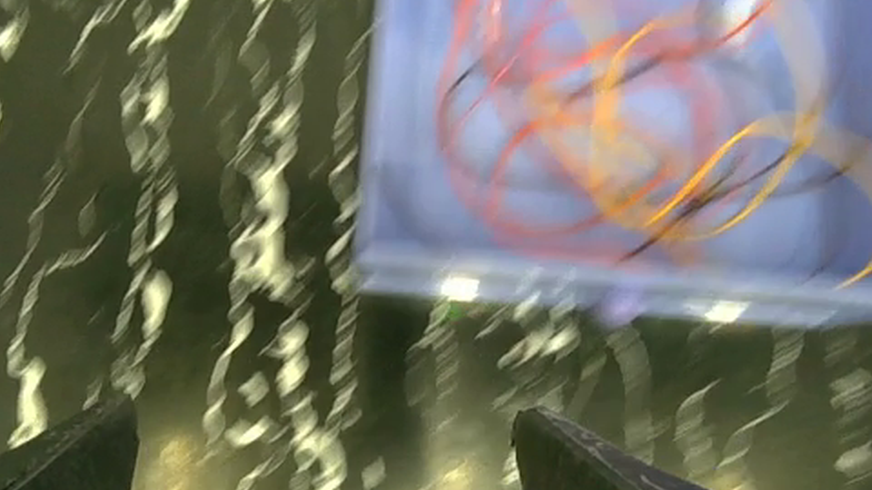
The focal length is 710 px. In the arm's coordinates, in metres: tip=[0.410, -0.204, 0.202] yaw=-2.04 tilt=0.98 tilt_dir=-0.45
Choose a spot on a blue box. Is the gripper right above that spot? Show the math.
Blue box: at (767, 253)
Spot straight below the gripper: (336, 415)
Offset right in the picture ≈ 0.203 m
Offset up in the picture ≈ 0.079 m
Picture right, in the arm's axes = (cos(yaw), sin(yaw)) = (cos(-2.04), sin(-2.04)) = (-0.452, -0.892)
Picture up, in the arm's axes = (-sin(yaw), cos(yaw)) = (0.892, -0.452)
Move = offset right × picture right + offset up × picture up = 0.203 × (-0.452, -0.892) + 0.079 × (0.892, -0.452) = (-0.021, -0.217) m
Target = tip + move = (0.410, -0.204) + (-0.021, -0.217) = (0.389, -0.421) m
Distance to move = √((-0.021)² + (-0.217)²) = 0.218 m
Lined up (within 0.02 m)? 0.218 ≥ 0.02, so no
